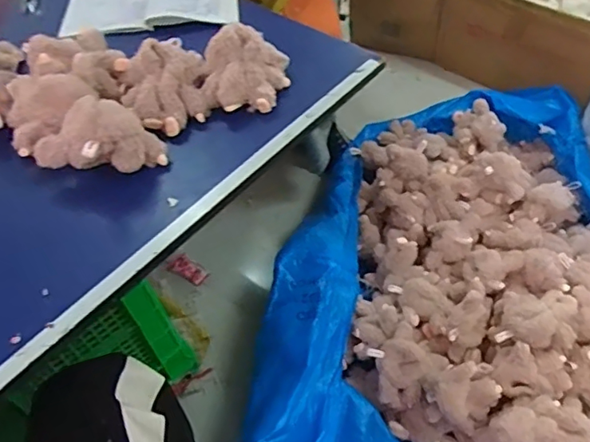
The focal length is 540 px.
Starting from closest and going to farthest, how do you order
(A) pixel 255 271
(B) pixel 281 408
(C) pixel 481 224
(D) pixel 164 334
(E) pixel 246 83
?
(E) pixel 246 83, (B) pixel 281 408, (D) pixel 164 334, (C) pixel 481 224, (A) pixel 255 271

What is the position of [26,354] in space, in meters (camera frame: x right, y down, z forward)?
(-0.236, 0.118, 0.498)

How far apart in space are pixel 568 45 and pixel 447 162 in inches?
18.05

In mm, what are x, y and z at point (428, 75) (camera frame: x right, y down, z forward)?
(392, -427, 1541)

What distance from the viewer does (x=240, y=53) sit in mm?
684

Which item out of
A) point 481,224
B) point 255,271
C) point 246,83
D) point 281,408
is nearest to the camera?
point 246,83

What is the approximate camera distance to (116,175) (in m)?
0.630

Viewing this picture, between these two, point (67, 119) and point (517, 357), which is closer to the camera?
point (67, 119)

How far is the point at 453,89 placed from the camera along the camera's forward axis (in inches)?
59.71

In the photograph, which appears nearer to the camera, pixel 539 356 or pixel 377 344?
pixel 539 356

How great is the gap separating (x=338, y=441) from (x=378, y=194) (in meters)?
0.517

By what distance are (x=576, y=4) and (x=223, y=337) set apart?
1.259 m

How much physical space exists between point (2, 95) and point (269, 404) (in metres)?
0.565

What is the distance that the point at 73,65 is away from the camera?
2.146ft

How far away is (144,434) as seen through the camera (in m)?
0.568

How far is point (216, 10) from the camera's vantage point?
85.4 cm

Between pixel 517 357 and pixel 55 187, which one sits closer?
pixel 55 187

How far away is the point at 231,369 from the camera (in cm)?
104.5

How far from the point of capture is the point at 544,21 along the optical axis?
129.1 centimetres

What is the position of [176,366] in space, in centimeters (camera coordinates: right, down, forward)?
(-21.1, 26.4, 99.3)

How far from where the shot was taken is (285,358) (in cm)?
90.9

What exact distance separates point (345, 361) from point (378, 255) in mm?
232

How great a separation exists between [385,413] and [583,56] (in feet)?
3.277
